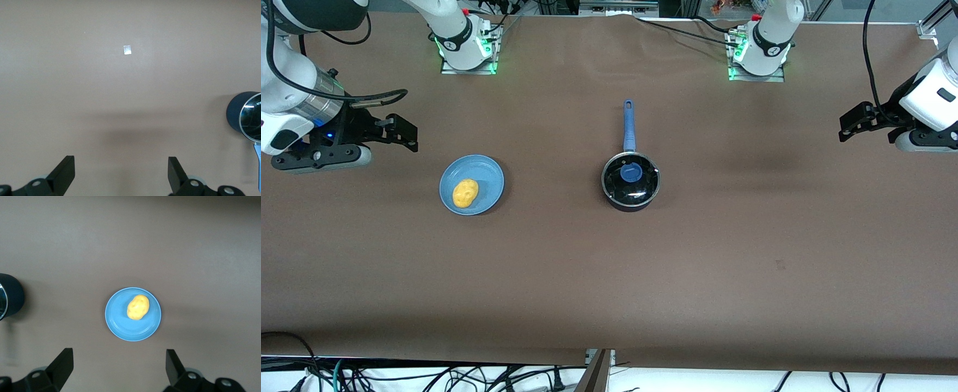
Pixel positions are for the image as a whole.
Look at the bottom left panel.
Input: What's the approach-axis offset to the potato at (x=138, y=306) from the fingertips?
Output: The potato at (x=138, y=306): 36.1 centimetres.
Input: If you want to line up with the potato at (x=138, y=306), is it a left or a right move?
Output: I'm going with right.
